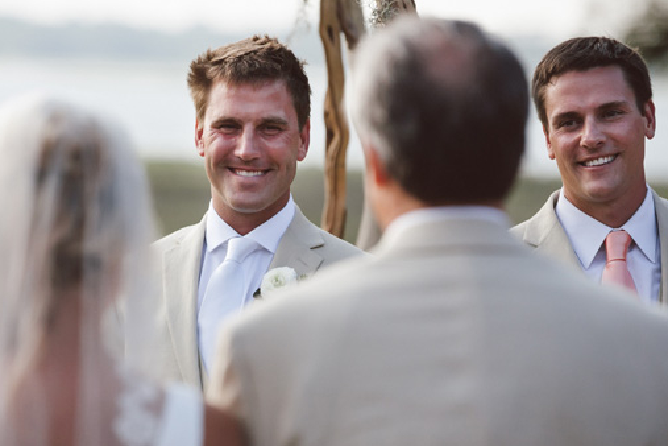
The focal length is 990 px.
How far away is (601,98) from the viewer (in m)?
3.89

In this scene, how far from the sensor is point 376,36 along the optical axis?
2.00 m

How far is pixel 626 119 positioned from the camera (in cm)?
389

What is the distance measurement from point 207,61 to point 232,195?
569mm

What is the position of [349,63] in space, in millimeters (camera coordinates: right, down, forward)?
(66, -703, 4477)

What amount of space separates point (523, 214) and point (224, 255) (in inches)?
1031

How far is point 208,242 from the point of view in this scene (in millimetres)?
3886

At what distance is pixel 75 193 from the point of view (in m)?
1.77

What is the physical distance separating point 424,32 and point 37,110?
75 cm

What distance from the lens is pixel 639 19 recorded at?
14.3 m

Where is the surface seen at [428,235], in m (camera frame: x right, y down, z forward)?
(0.18, 0.02, 1.91)

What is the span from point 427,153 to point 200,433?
669mm

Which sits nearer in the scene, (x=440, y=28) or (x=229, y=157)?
(x=440, y=28)

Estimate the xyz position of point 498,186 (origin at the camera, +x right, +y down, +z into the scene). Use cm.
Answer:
(31, -7, 195)

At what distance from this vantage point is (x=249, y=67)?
380 cm

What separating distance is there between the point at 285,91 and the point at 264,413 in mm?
2200

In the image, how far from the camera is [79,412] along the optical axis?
5.56 ft

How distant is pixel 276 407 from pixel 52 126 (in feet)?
2.17

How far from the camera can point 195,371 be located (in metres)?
3.61

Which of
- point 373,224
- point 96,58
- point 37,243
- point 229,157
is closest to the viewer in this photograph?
point 37,243

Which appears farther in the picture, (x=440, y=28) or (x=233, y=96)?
(x=233, y=96)

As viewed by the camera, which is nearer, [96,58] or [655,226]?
[655,226]

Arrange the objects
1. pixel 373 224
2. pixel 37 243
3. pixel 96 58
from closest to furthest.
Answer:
pixel 37 243
pixel 373 224
pixel 96 58
